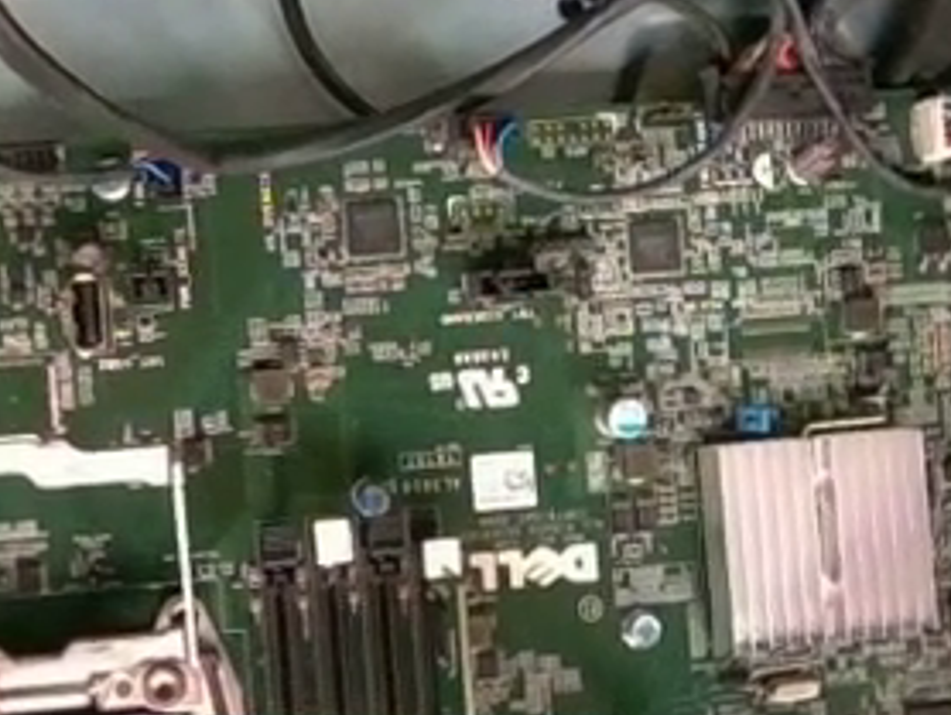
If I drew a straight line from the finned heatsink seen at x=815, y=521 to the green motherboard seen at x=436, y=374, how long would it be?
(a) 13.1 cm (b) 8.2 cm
(b)
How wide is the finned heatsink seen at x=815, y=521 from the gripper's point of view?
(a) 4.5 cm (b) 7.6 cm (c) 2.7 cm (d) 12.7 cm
(a)
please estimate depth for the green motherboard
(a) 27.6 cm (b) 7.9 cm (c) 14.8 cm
(a)
